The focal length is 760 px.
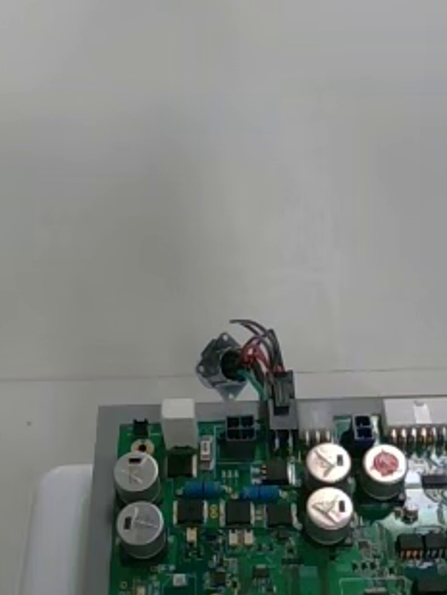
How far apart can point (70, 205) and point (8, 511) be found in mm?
284

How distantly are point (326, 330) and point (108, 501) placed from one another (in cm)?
27.6

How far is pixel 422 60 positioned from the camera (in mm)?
788

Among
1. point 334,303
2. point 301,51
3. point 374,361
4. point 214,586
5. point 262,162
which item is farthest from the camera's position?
point 301,51

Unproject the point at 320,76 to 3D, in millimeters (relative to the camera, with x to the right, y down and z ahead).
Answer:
(96, -216, 772)

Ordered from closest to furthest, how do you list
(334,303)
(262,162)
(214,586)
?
(214,586) → (334,303) → (262,162)

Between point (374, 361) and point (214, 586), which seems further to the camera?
point (374, 361)

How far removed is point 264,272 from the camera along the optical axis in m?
0.58

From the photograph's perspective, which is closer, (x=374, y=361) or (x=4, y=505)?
(x=4, y=505)

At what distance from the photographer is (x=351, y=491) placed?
29.7cm

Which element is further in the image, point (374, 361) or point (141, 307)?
point (141, 307)

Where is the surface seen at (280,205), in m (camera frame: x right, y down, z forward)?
(0.047, -0.075, 0.638)

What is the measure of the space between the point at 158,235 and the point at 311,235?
0.12m

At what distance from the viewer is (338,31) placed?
0.83m

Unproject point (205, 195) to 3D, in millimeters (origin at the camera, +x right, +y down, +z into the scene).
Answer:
(-15, -84, 649)

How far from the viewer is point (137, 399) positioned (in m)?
0.50

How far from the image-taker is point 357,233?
0.61 m

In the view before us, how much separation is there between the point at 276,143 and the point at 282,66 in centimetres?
12.8

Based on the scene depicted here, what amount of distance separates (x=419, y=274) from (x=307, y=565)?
0.34 metres

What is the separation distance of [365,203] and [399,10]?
33.0cm

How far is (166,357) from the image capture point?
0.53 metres

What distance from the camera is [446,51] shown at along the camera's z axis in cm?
79.9

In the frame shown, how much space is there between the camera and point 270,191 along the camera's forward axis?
0.65 m
